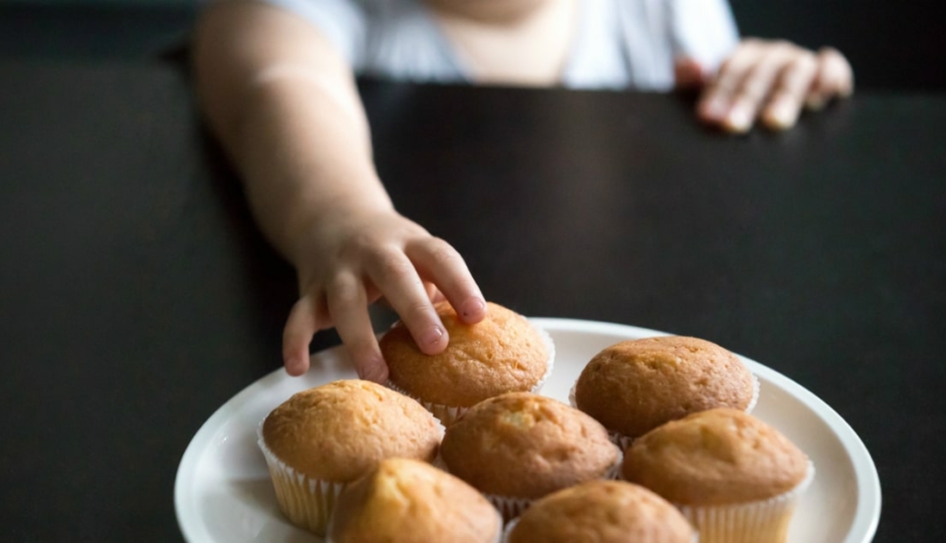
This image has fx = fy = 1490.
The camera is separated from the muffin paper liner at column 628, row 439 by 554 mm.
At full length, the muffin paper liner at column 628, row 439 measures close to 71 mm.
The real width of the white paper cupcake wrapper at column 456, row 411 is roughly 55 mm.
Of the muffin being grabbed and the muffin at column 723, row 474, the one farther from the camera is the muffin being grabbed.
